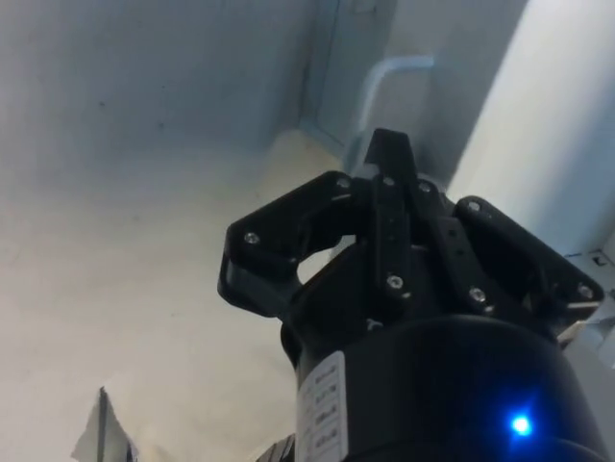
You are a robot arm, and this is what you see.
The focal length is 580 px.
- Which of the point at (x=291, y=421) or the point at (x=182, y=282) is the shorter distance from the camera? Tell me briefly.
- The point at (x=182, y=282) is closer.
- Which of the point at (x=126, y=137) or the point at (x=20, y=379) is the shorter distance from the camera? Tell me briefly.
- The point at (x=126, y=137) is closer.
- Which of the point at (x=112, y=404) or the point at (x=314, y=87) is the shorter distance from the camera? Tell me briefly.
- The point at (x=314, y=87) is closer.
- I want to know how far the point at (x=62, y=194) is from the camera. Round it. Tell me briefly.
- The camera is 17in from the point at (x=62, y=194).
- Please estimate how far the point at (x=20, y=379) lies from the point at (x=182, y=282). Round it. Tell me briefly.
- Best guess: 7in.
